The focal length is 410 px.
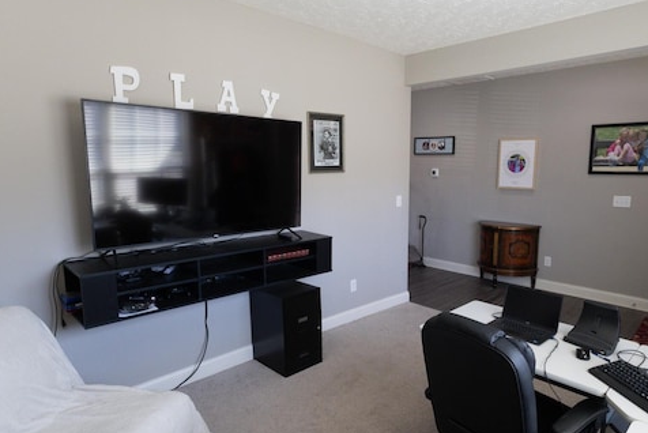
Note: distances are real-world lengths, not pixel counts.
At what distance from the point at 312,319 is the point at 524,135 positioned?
344cm

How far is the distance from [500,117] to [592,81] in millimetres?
1068

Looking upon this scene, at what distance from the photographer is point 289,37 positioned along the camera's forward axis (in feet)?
10.9

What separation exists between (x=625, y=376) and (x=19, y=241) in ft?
9.77

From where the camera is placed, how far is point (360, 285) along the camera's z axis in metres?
4.05

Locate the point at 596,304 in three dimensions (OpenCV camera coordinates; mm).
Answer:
(1345, 432, 1876)

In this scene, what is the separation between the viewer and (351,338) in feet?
11.9

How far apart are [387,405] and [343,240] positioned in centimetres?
160

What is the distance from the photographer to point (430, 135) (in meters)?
5.75

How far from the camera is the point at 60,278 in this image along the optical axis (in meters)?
2.48

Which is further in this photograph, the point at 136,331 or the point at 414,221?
the point at 414,221

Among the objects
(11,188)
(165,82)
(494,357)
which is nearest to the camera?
(494,357)

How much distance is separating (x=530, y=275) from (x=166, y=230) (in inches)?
159

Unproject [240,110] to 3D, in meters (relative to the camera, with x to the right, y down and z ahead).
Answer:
(-0.59, -0.76, 3.10)

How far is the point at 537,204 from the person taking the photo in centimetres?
469

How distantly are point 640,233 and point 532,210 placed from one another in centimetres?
114

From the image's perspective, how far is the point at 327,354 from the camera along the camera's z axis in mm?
3323

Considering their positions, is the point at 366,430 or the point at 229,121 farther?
the point at 229,121

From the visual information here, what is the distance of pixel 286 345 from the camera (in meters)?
2.98

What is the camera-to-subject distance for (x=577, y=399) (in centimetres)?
250

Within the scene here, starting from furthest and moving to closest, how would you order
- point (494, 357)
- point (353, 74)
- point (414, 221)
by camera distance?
point (414, 221)
point (353, 74)
point (494, 357)

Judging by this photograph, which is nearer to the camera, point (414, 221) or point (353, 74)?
point (353, 74)

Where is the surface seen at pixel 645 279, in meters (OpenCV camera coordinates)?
(3.32, 0.65, 3.89)
